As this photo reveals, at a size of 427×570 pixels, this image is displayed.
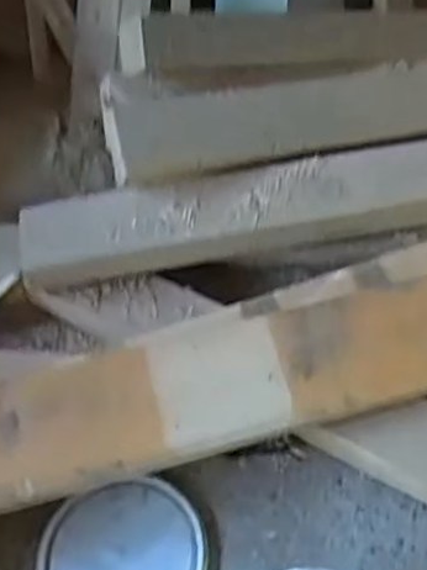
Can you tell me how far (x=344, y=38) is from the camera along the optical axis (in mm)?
1077

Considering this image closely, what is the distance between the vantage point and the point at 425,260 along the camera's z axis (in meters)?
0.982

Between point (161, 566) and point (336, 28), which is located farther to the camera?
point (336, 28)

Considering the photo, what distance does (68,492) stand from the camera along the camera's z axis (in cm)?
86.8

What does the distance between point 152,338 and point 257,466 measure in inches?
7.79

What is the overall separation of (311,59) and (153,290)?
388 millimetres

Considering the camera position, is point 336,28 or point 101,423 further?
point 336,28

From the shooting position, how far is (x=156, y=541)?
3.003 ft

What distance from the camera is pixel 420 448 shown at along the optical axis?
89.9 cm

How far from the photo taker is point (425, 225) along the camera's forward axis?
3.338 feet

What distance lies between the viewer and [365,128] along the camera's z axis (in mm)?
1023

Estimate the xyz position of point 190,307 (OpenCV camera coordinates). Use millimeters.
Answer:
(-27, 27, 1012)

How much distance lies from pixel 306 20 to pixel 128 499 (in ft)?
2.119

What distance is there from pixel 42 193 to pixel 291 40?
0.450m

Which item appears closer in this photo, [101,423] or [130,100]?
[101,423]

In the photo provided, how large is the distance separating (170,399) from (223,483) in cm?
14.8

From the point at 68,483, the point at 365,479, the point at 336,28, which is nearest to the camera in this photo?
the point at 68,483

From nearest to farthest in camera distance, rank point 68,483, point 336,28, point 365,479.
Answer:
point 68,483, point 365,479, point 336,28

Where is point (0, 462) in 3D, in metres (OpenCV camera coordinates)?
(-0.221, 0.182, 0.876)

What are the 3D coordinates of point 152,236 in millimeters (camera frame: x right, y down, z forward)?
(-72, -60, 966)

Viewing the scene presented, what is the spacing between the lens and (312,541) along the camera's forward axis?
0.923m

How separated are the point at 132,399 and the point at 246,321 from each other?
0.162 m

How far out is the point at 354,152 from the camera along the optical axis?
1019mm
